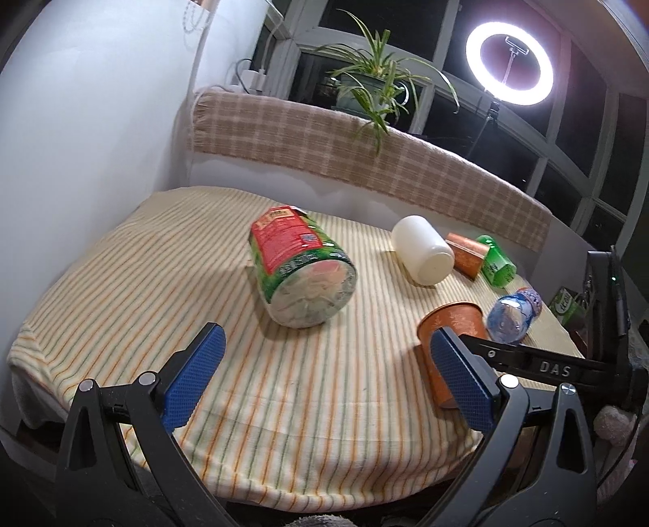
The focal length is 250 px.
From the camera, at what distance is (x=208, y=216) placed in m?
0.346

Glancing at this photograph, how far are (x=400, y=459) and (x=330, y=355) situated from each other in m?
0.109

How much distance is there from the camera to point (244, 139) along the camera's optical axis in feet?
1.451

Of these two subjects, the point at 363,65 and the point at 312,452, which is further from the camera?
the point at 363,65

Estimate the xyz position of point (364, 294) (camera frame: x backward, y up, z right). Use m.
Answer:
(-0.292, -0.046, 0.046)

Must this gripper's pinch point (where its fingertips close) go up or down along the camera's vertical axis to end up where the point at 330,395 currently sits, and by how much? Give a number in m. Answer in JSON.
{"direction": "down", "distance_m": 0.072}

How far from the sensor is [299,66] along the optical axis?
3.165ft

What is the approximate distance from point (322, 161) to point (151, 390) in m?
0.468

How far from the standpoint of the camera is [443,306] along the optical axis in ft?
0.679

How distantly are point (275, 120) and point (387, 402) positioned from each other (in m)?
0.476

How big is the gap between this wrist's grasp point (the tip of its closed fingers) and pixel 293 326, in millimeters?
94

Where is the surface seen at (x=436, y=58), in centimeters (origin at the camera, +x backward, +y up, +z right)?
(-85.5, 98.6, 55.1)

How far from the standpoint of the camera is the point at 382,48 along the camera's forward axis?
43.9cm

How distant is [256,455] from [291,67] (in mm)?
1306

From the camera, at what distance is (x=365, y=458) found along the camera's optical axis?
0.129 meters

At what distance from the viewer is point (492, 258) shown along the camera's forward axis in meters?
0.424

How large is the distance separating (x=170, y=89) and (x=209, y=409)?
0.511m

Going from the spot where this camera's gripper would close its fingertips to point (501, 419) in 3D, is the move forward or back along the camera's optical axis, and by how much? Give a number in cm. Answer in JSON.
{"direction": "back", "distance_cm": 8.6}

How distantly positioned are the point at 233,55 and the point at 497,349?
773 millimetres

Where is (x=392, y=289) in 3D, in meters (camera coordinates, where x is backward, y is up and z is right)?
(-0.316, -0.043, 0.087)

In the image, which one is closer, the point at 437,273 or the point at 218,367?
the point at 218,367

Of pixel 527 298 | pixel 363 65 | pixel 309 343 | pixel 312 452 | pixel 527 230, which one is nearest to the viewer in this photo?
pixel 312 452

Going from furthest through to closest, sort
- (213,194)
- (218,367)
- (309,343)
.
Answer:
(213,194)
(309,343)
(218,367)

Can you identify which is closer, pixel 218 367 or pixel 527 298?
pixel 218 367

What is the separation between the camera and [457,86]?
924 mm

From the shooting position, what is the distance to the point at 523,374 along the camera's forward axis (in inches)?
4.03

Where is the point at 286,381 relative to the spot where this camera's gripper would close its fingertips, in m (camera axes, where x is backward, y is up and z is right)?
(-0.042, -0.061, -0.029)
